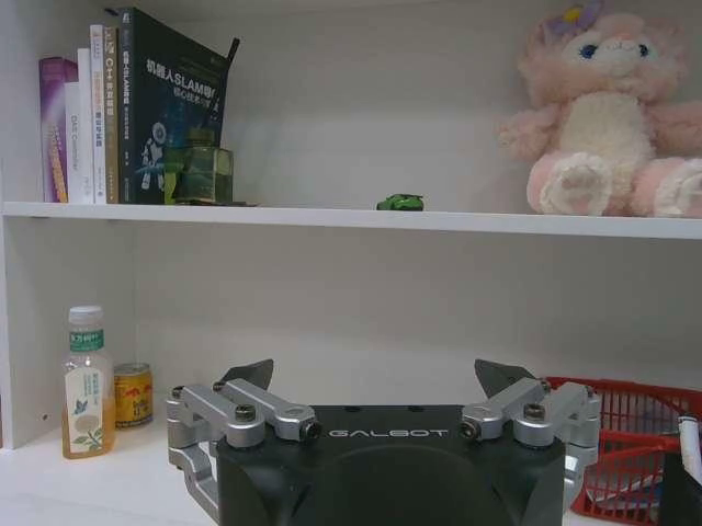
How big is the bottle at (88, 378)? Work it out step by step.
Actual span ≈ 20.6 cm
Opposite edges: (88, 306), (88, 456)
Apparent span = 456 - 306 = 150 px
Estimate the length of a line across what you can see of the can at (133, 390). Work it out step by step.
Actual span ≈ 9.6 cm
Opposite edges: (133, 363), (133, 425)
Apparent span = 425 - 363 = 62 px
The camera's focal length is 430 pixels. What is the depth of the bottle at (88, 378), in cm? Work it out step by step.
Depth = focal length × actual span / apparent span = 430 × 20.6 / 150 = 59.1 cm
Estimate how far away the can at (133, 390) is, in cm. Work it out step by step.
Depth = focal length × actual span / apparent span = 430 × 9.6 / 62 = 66.6 cm
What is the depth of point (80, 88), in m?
0.582
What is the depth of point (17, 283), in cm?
59.0
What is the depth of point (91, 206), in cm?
53.0
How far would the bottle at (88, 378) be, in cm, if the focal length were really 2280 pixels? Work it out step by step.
Depth = focal length × actual span / apparent span = 2280 × 20.6 / 150 = 313.1 cm
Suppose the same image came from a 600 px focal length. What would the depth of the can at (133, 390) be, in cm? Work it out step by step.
Depth = focal length × actual span / apparent span = 600 × 9.6 / 62 = 92.9 cm
